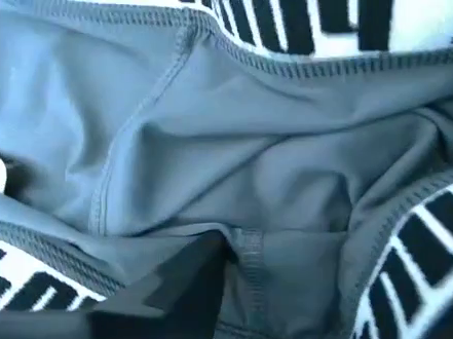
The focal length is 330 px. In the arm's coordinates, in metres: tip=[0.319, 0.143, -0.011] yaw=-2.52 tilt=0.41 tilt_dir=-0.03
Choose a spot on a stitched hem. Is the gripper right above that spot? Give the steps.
Stitched hem: pixel (248, 252)
Where the gripper would land: (297, 244)
Gap right in the picture ≈ -0.015 m
Gap up in the picture ≈ -0.002 m
Picture right, in the arm's axes = (cos(yaw), sin(yaw)) = (cos(-2.52), sin(-2.52)) = (-0.813, -0.582)
Picture up, in the arm's axes = (-sin(yaw), cos(yaw)) = (0.582, -0.813)
Move = gap right × picture right + gap up × picture up = -0.015 × (-0.813, -0.582) + (-0.002) × (0.582, -0.813) = (0.011, 0.010) m
Goal = tip + move = (0.319, 0.143) + (0.011, 0.010) = (0.330, 0.153) m
Length of the move = √(0.011² + 0.010²) = 0.015 m
Lined up (within 0.02 m)? 0.015 < 0.02, so yes
